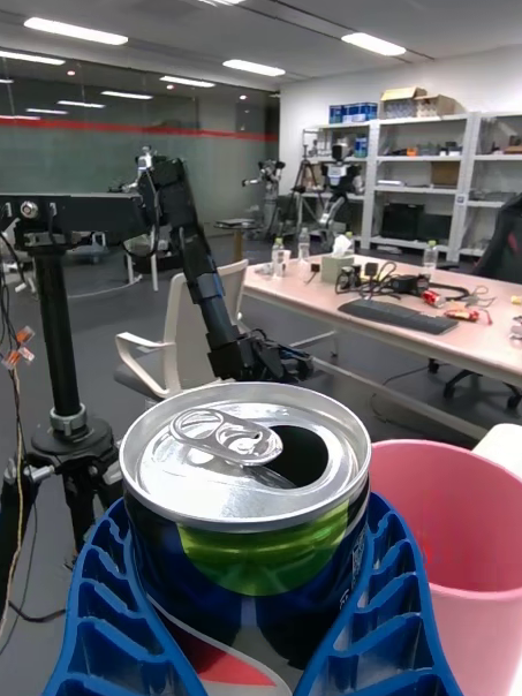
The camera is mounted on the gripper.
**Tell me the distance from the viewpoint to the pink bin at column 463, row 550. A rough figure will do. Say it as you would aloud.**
Forty centimetres.

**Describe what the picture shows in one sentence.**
A blue gripper holds an opened drink can beside a pink container, with a robot arm on a stand, a chair, a cluttered table and shelves in the room behind.

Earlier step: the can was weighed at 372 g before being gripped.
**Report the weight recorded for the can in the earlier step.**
372 g

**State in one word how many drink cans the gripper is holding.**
One

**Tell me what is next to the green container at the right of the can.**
The container to the right of the can is pink, not green, and something white is next to it.

